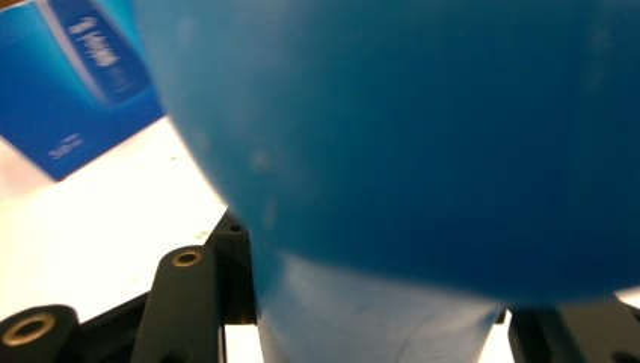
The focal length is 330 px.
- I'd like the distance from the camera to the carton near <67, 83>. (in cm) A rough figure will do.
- The depth is 34 cm.
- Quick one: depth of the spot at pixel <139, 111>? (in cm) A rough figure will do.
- Approximately 41 cm.
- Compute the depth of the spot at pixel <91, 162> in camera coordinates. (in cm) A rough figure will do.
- The depth is 40 cm.
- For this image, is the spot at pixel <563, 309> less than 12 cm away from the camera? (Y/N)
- Y.
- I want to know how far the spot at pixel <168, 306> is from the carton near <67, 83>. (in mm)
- It's about 382 mm.
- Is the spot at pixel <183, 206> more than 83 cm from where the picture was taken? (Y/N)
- N.
